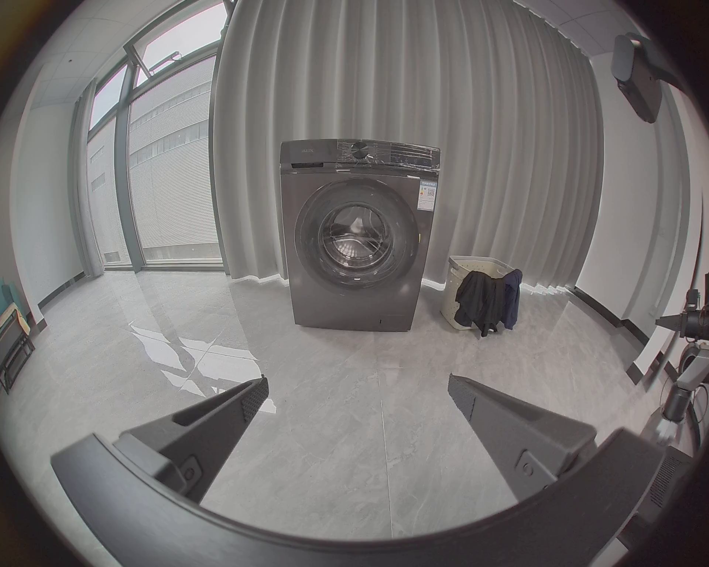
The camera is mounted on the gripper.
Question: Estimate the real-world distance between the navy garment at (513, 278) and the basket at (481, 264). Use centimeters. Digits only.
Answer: 26.9

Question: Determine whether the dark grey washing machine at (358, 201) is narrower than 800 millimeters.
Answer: Yes.

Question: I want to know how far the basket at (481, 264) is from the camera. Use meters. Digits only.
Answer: 1.062

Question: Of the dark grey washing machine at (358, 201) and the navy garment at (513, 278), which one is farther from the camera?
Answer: navy garment

